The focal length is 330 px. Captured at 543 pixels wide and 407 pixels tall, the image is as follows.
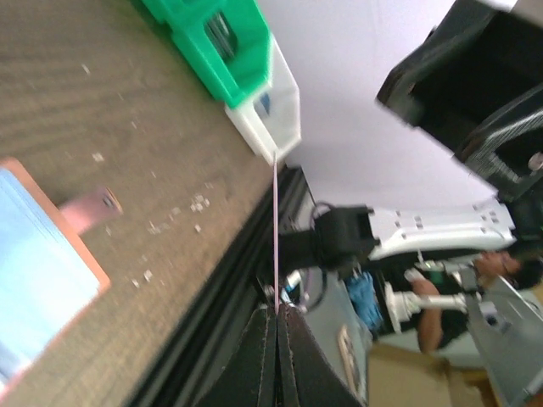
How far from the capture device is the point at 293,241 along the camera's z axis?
501mm

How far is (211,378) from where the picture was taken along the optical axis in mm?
320

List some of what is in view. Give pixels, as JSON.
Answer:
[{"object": "card", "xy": [276, 220]}]

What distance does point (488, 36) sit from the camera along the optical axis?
0.161m

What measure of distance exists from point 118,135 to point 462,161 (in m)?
0.273

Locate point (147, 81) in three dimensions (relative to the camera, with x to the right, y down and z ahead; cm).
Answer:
(-13.4, -13.1, 34.6)

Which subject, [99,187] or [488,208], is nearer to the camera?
[99,187]

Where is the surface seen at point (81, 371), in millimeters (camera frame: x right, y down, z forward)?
(-124, 107, 212)

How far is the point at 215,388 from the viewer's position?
0.054 m

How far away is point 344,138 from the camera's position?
736mm

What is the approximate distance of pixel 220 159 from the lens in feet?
1.465

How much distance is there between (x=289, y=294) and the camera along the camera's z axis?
53.4cm

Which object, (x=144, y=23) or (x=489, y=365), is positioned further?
(x=489, y=365)

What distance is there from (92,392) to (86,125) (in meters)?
0.194

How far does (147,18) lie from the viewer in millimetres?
373

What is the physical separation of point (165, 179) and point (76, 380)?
18.9cm

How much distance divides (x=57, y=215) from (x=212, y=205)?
19.9 cm

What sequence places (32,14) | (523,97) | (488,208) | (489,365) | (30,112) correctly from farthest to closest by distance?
(489,365) → (488,208) → (32,14) → (30,112) → (523,97)
